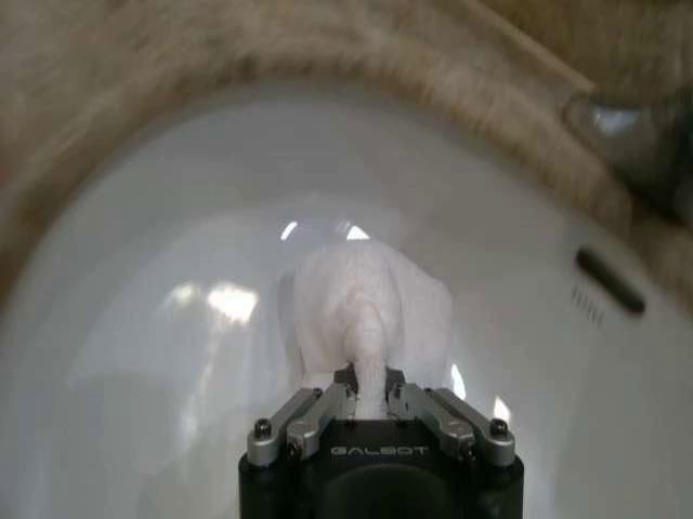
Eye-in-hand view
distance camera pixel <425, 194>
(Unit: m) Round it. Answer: 0.31 m from the camera.
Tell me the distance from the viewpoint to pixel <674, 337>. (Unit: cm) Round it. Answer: That's 23 cm.
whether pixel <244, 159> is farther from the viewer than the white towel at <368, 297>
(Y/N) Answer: Y.
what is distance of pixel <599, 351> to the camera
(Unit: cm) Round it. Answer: Roughly 26 cm.
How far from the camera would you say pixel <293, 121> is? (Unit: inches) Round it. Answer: It's 11 in away.
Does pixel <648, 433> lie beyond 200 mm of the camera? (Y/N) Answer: Y.
